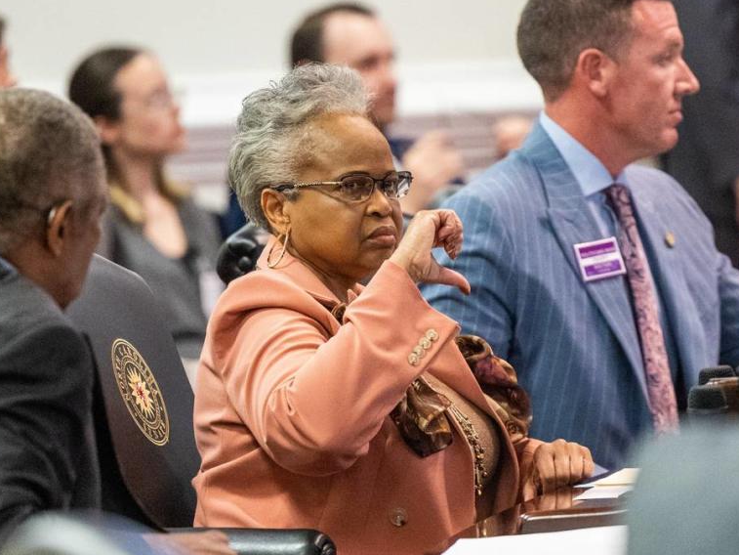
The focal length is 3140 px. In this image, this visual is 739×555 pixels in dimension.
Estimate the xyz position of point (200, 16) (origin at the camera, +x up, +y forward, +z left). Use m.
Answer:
(0.96, 11.49, 0.62)

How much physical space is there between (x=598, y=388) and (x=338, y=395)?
6.61 feet

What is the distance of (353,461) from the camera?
14.1 feet

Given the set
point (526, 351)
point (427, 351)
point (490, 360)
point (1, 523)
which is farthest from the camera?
point (526, 351)

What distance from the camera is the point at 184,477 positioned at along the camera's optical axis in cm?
492

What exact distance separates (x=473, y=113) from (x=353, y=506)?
747 centimetres

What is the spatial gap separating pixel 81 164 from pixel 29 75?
7.60 m

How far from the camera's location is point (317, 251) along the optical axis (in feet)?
15.6

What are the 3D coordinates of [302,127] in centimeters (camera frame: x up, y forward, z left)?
(23, 481, 10)

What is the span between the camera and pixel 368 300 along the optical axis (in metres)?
4.29

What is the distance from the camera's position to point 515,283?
6087mm

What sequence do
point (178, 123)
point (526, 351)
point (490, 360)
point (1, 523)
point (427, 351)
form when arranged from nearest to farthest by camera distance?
point (1, 523) → point (427, 351) → point (490, 360) → point (526, 351) → point (178, 123)

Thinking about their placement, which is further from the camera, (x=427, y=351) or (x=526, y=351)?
(x=526, y=351)

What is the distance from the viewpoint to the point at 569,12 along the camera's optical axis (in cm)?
678

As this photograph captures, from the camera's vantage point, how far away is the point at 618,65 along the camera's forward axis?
6.72 m

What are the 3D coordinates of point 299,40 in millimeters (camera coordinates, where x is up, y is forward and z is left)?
(727, 9647, 216)

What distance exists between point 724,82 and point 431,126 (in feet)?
9.09

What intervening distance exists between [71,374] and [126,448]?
853 mm

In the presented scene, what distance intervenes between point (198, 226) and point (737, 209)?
1825 mm

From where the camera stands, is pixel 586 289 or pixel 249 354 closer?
pixel 249 354

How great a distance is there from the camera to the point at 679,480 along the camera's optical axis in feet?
5.24

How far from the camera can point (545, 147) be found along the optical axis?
6.56 m

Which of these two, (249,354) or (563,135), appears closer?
(249,354)
